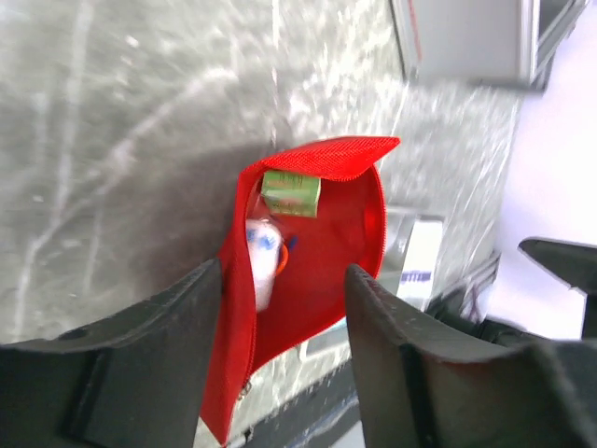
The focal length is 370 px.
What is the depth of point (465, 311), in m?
0.68
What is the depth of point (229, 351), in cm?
15.4
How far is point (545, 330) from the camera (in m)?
0.76
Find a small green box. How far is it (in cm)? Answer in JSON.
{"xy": [289, 193], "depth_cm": 22.3}
